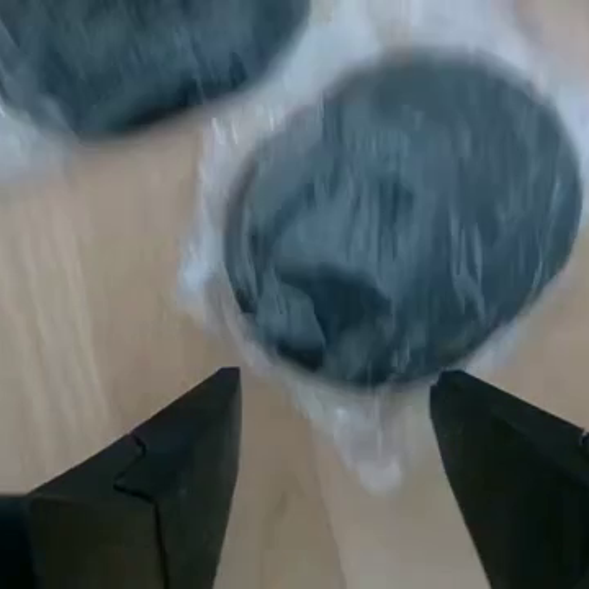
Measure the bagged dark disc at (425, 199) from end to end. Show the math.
Actual size ≈ 10.4 cm
Opposite edges: (257, 339), (544, 101)
Size in pixels = √((544 - 257)² + (339 - 101)²) = 373 px
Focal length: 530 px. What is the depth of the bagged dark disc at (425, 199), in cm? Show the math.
Depth = focal length · actual size / size in pixels = 530 · 10.4 / 373 = 14.8 cm
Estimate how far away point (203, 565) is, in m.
0.078
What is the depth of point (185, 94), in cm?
14.7
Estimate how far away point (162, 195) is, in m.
0.145
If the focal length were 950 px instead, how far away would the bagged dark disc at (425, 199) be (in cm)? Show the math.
Depth = focal length · actual size / size in pixels = 950 · 10.4 / 373 = 26.5 cm
